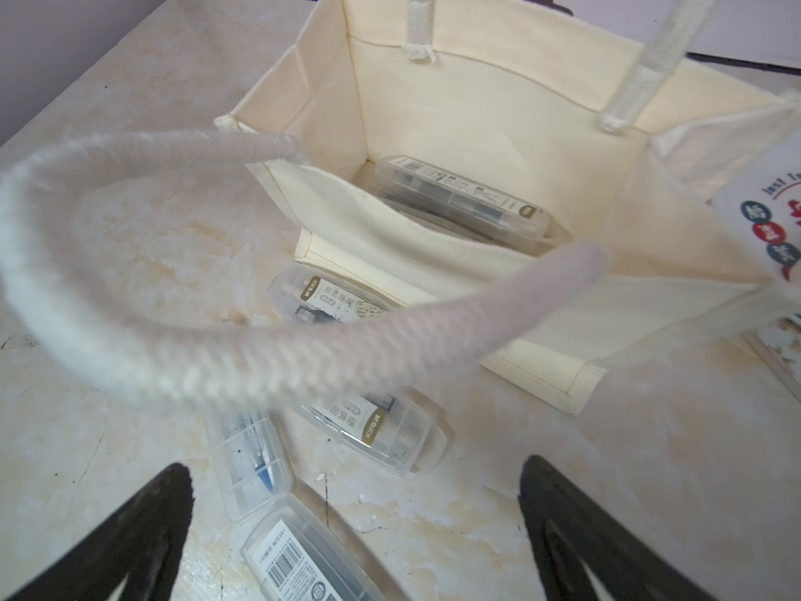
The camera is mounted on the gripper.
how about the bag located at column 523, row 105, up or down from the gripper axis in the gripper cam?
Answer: up
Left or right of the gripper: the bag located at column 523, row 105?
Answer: right
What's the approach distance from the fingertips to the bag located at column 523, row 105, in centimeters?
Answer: approx. 16 cm
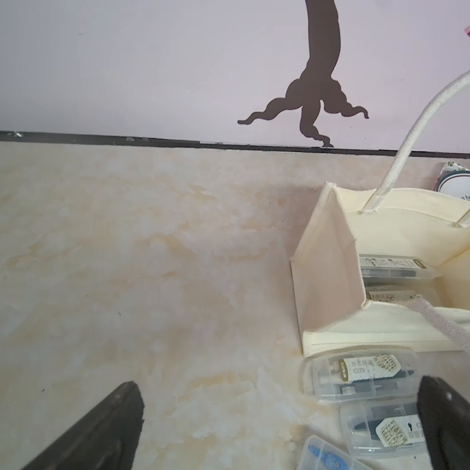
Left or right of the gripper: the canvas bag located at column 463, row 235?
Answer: right
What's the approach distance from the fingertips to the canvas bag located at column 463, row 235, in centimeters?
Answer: approx. 25 cm
